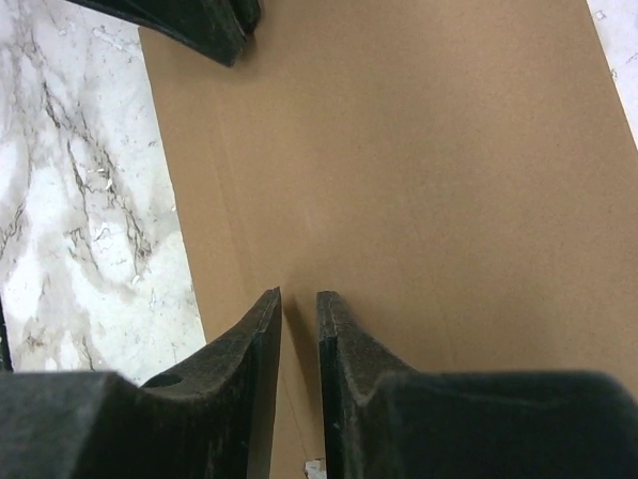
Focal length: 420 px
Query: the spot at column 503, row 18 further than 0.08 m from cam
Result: yep
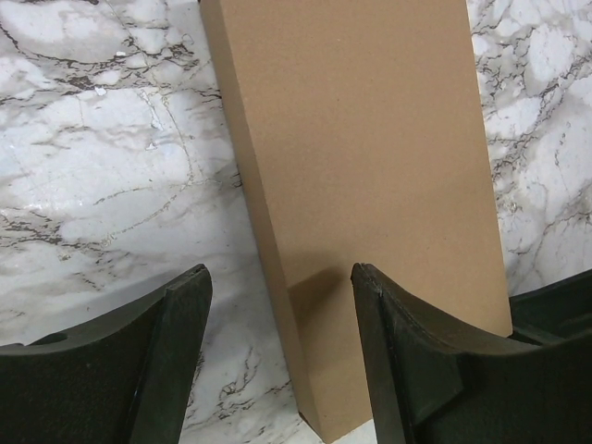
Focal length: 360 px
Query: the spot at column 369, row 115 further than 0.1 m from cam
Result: yep
